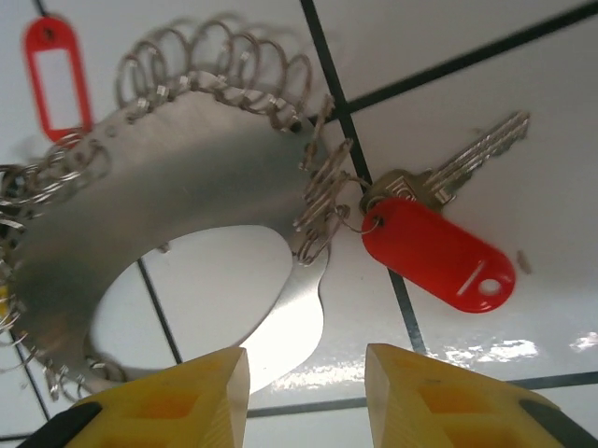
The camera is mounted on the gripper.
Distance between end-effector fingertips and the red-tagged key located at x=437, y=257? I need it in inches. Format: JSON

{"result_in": 2.0}

